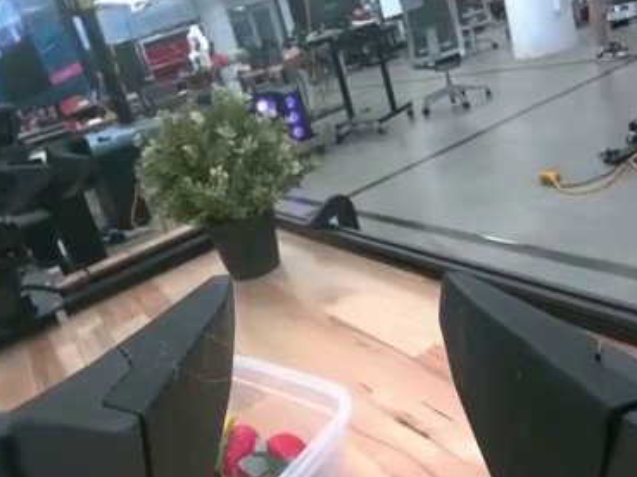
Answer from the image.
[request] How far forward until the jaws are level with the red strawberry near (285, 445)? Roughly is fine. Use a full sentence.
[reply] In the gripper's forward direction, the gap from the tips to the red strawberry near (285, 445) measures 16 cm.
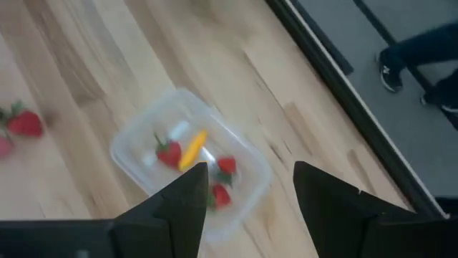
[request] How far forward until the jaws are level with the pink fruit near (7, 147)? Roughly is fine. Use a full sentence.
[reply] In the gripper's forward direction, the gap from the tips to the pink fruit near (7, 147) measures 17 cm.
